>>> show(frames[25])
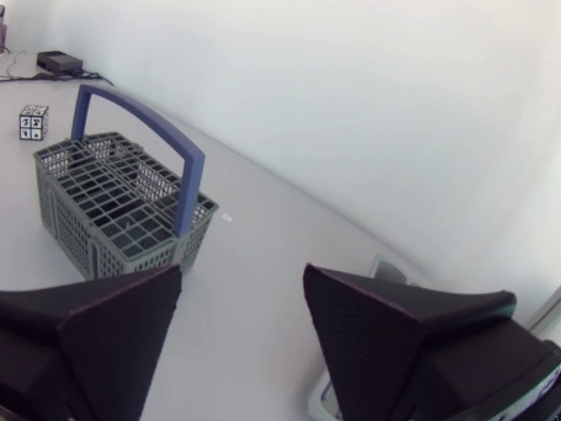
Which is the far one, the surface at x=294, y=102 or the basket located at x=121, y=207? surface at x=294, y=102
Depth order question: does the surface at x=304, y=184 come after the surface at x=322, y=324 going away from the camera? yes
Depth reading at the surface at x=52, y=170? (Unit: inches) 9.7
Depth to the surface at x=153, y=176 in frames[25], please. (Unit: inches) 13.0
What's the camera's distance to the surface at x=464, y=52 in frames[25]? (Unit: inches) 18.7
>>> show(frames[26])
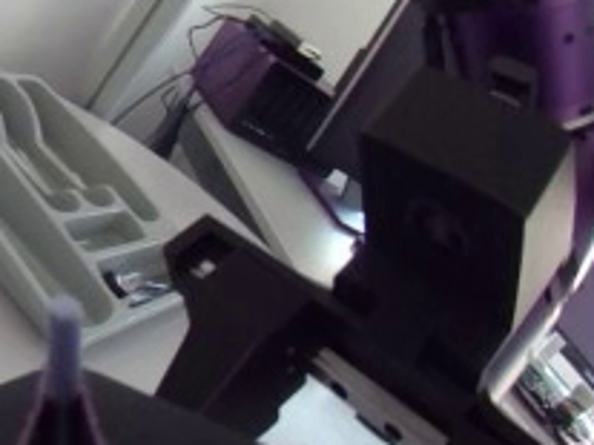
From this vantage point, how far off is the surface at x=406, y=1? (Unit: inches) 49.2
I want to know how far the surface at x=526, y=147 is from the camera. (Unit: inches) 5.0
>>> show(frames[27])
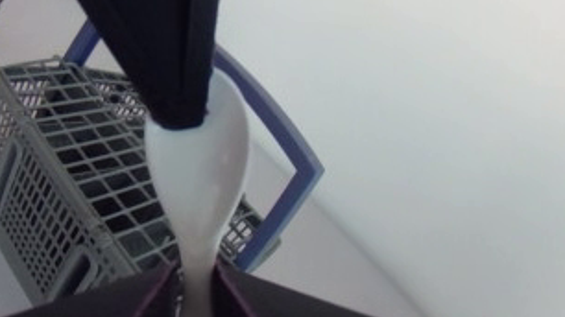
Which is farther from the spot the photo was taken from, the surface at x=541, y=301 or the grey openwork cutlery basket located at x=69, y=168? surface at x=541, y=301
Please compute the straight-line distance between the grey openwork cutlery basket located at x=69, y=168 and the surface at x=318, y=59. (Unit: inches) 22.4
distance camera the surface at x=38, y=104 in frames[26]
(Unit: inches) 30.9
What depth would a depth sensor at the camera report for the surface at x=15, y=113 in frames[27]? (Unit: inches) 9.3
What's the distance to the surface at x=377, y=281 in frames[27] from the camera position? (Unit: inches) 27.1
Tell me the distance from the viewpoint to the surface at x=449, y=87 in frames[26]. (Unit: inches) 5.5
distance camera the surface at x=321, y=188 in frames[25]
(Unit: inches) 29.2
